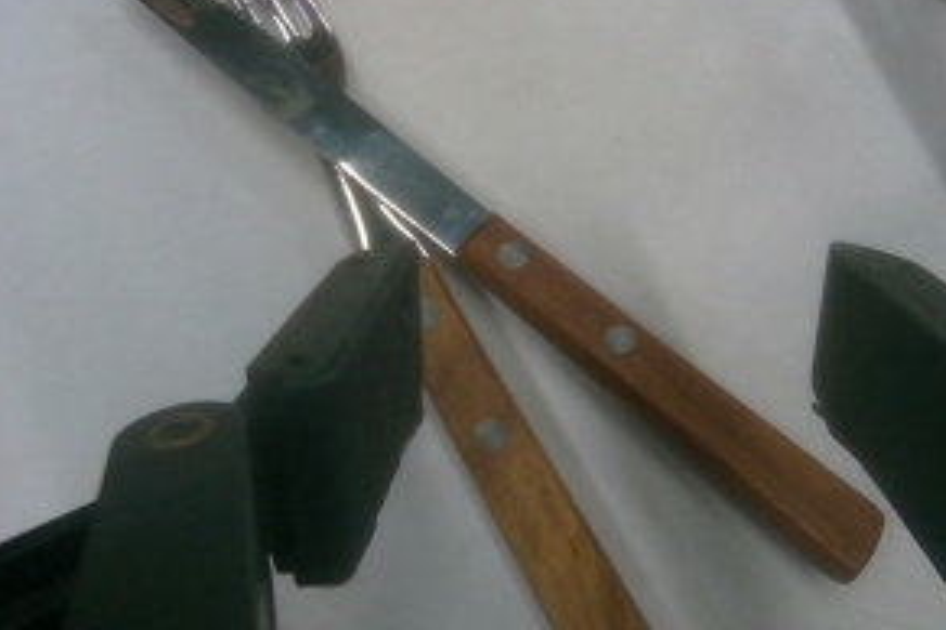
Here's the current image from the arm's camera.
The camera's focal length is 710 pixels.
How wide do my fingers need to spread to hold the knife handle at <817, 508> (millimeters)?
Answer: 13 mm
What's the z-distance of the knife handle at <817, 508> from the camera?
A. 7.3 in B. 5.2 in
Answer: B
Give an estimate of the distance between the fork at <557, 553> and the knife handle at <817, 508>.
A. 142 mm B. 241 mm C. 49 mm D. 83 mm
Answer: C
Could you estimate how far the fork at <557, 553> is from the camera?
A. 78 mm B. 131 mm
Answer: B
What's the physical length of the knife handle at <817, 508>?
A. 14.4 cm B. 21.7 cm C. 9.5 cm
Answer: C
